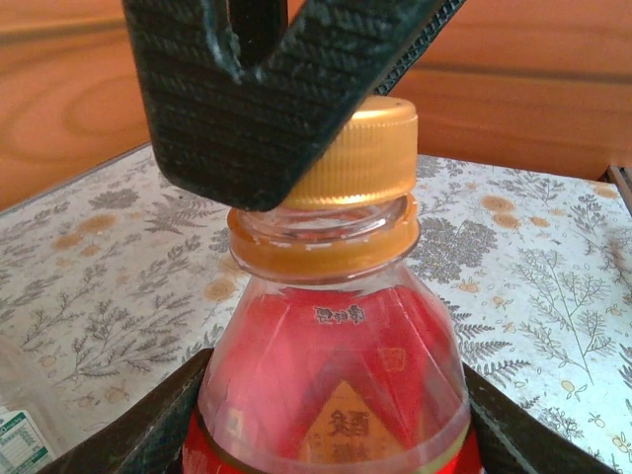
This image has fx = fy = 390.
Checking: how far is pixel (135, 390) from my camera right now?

26.8 cm

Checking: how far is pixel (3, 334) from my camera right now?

31.1 cm

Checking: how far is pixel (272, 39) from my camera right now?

7.4 cm

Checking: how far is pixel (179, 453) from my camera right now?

6.6 cm

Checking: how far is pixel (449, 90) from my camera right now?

59.7 cm

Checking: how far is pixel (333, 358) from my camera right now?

6.1 cm

